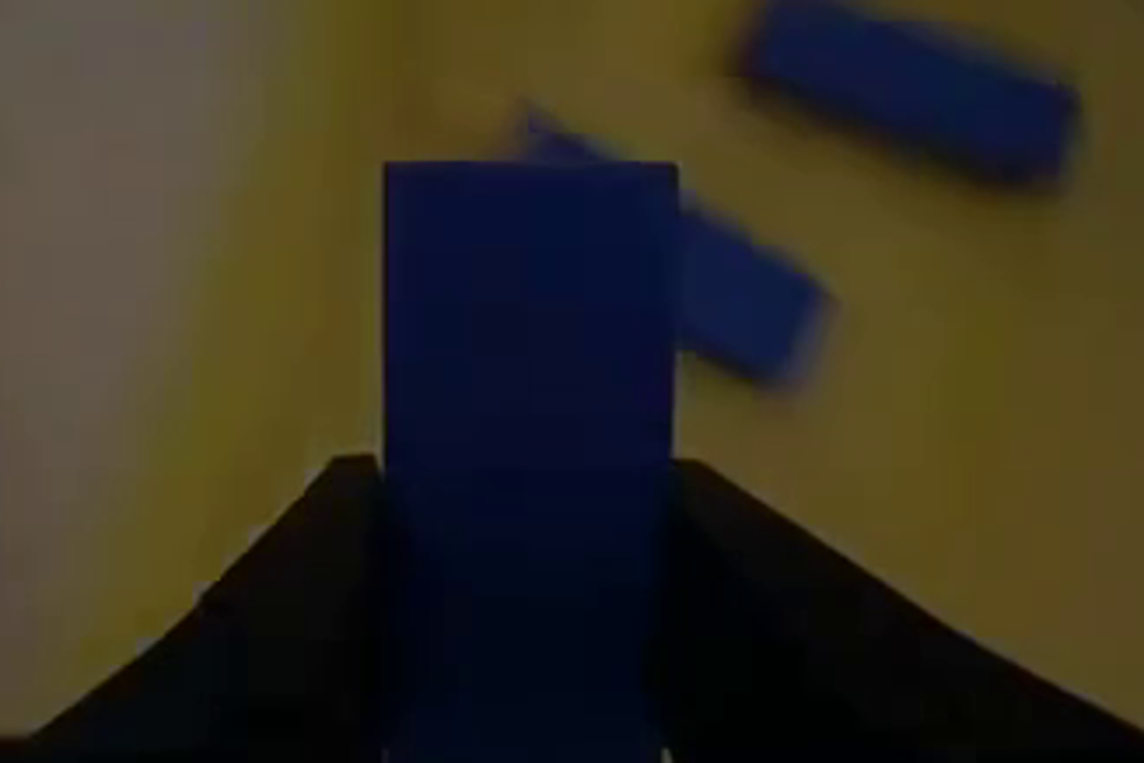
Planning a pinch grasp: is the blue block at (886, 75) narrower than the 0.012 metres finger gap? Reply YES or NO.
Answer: NO
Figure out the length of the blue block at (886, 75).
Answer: approx. 0.07 metres
